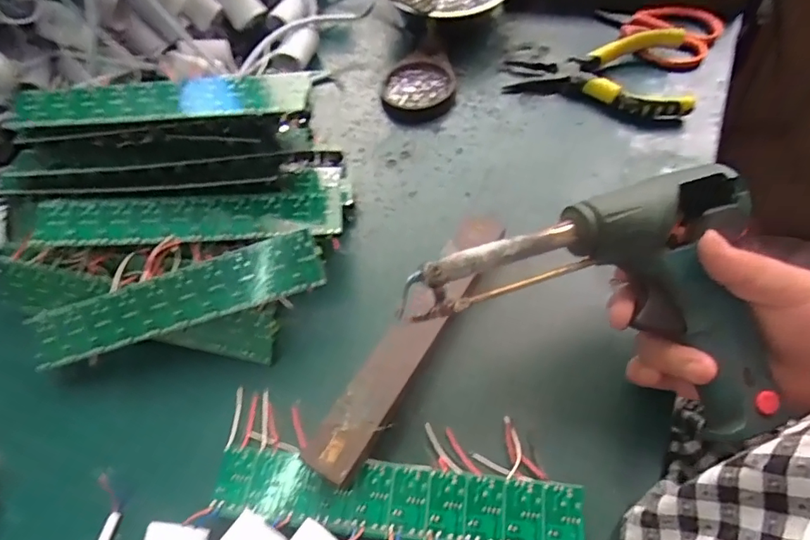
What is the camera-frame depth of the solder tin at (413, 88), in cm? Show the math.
Edges: (380, 89), (456, 89)
Actual span across the view ≈ 6.8 cm
Span in the image = 456 - 380 = 76 px
Focal length ≈ 490 px
Distance from the camera = focal length · actual span / span in the image = 490 · 6.8 / 76 = 43.8 cm
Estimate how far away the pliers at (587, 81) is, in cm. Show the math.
Edges: (505, 67), (686, 41)
Actual span across the view ≈ 15.7 cm
Span in the image = √((686 - 505)² + (67 - 41)²) = 183 px
Distance from the camera = focal length · actual span / span in the image = 490 · 15.7 / 183 = 42.0 cm
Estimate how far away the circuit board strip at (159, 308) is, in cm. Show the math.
Edges: (35, 346), (320, 254)
Actual span across the view ≈ 19.0 cm
Span in the image = √((320 - 35)² + (346 - 254)²) = 299 px
Distance from the camera = focal length · actual span / span in the image = 490 · 19.0 / 299 = 31.1 cm
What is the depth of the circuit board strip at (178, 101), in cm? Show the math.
Edges: (14, 110), (310, 91)
Actual span across the view ≈ 19.5 cm
Span in the image = √((310 - 14)² + (110 - 91)²) = 297 px
Distance from the camera = focal length · actual span / span in the image = 490 · 19.5 / 297 = 32.2 cm
